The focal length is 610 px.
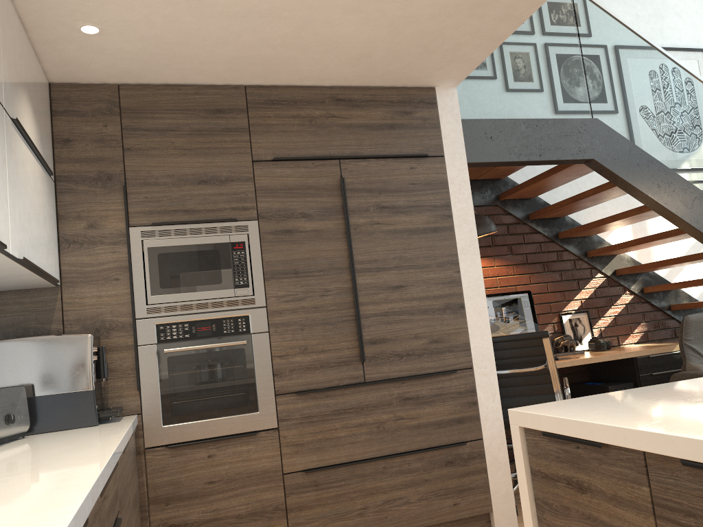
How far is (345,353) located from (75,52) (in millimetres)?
1807

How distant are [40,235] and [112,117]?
79 cm

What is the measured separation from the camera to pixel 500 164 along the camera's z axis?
3.66 m

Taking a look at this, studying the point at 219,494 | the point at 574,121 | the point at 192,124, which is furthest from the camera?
the point at 574,121

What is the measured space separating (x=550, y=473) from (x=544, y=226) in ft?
12.5

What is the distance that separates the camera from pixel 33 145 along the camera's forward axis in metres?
2.28

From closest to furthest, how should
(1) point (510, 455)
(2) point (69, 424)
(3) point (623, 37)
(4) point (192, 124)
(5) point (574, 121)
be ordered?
(2) point (69, 424), (4) point (192, 124), (5) point (574, 121), (3) point (623, 37), (1) point (510, 455)

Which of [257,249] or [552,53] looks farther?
[552,53]

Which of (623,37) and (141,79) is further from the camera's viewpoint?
(623,37)

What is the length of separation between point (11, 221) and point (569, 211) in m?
4.04

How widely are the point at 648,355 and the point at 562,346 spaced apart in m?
0.61

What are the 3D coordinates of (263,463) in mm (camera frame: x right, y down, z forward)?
(-407, 929, 2828)

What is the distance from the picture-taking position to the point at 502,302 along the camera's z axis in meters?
4.65

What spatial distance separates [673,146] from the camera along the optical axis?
4.05m

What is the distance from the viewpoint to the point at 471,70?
321 centimetres

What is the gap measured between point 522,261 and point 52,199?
3534 mm

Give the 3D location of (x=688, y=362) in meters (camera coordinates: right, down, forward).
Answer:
(2.02, 0.59, 3.64)

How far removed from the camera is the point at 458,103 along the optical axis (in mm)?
3401

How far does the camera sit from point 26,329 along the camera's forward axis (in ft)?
8.64

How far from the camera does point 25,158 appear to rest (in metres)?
2.18

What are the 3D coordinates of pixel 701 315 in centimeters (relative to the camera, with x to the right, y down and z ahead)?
(211, 32, 366)

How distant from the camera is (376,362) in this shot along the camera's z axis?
3.05 metres

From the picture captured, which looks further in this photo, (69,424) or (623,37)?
(623,37)
